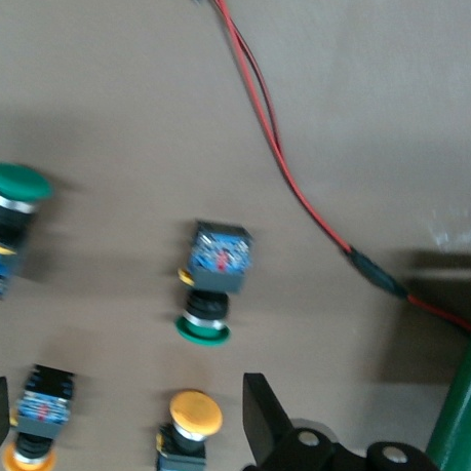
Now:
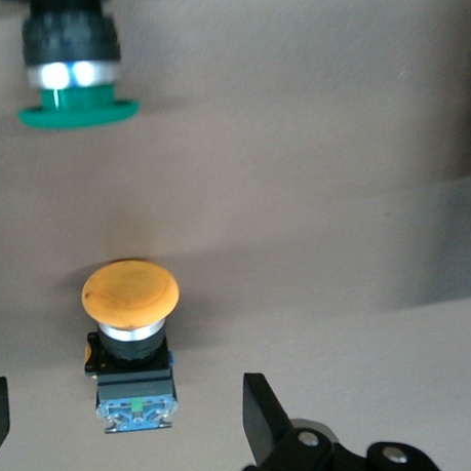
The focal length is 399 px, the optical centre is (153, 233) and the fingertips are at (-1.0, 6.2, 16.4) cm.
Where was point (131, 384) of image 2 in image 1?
[183, 463]
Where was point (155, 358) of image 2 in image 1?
[199, 451]
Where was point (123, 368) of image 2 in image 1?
[181, 453]
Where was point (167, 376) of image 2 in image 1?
[204, 462]
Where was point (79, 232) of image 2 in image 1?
[173, 371]
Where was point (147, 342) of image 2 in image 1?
[199, 441]
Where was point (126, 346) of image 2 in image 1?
[187, 441]
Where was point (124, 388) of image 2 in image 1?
[179, 465]
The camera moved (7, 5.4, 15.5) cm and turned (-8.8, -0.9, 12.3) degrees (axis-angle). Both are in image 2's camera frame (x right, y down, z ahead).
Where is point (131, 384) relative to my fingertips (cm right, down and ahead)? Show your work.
In image 1: (183, 463)
Lens distortion: small
Corrected for the turn = (183, 463) rotated by (8.8, 0.9, -12.3) degrees = (226, 377)
Parallax in x = 226 - 131 = 95 px
Pixels from centre = 226 - 153 = 73 px
Depth = (focal length * move right - pixels from centre * move ahead) / parallax = (399 * 7 - 73 * 15.5) / 95 = (2793 - 1131.5) / 95 = 1661.5 / 95 = 17.5 cm
Right of the camera = (x - centre x) * depth / focal length = (131 - 153) * 17.5 / 399 = -1.0 cm
Down from the camera = (y - centre y) * depth / focal length = (384 - 233) * 17.5 / 399 = 6.6 cm
From the fingertips = (right, down, depth) - fingertips = (-1.0, 6.6, 17.5) - (-1.0, 6.2, 16.4) = (0.0, 0.4, 1.1) cm
Between the fingers? maybe
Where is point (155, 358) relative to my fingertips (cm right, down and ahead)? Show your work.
In image 1: (199, 451)
Lens distortion: small
Corrected for the turn = (199, 451) rotated by (8.8, 0.9, -12.3) degrees = (238, 364)
Parallax in x = 238 - 155 = 83 px
Pixels from centre = 238 - 153 = 85 px
Depth = (focal length * move right - pixels from centre * move ahead) / parallax = (399 * 7 - 85 * 15.5) / 83 = (2793 - 1317.5) / 83 = 1475.5 / 83 = 17.8 cm
Right of the camera = (x - centre x) * depth / focal length = (155 - 153) * 17.8 / 399 = 0.1 cm
Down from the camera = (y - centre y) * depth / focal length = (358 - 233) * 17.8 / 399 = 5.6 cm
From the fingertips = (right, down, depth) - fingertips = (0.1, 5.6, 17.8) - (-1.0, 6.2, 16.4) = (1.1, -0.6, 1.4) cm
Between the fingers? maybe
